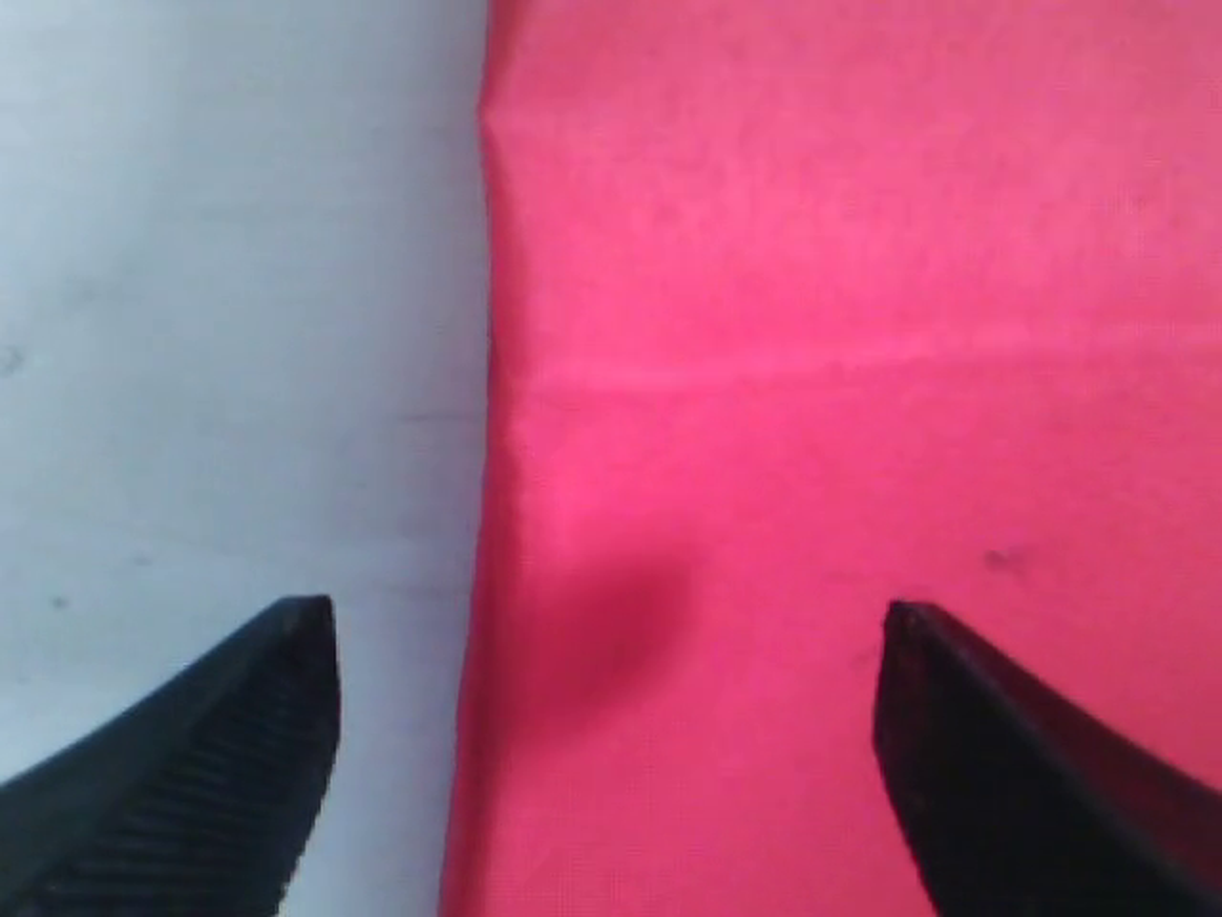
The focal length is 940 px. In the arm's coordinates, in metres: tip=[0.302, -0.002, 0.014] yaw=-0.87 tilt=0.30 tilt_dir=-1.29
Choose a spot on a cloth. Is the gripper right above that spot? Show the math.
Cloth: at (860, 383)
Spot straight below the gripper: (578, 566)
Error right in the image: about 0.043 m
Error up in the image: about 0.024 m
Image right, in the arm's axes = (cos(yaw), sin(yaw)) = (cos(-0.87), sin(-0.87)) = (0.645, -0.764)
Image up, in the arm's axes = (-sin(yaw), cos(yaw)) = (0.764, 0.645)
Move = error right * image right + error up * image up = 0.043 * (0.645, -0.764) + 0.024 * (0.764, 0.645) = (0.046, -0.017) m
New position = tip + move = (0.302, -0.002) + (0.046, -0.017) = (0.348, -0.019) m
Distance to move = sqrt(0.046^2 + (-0.017)^2) = 0.049 m
Lined up (within 0.02 m)? 0.049 >= 0.02, so no
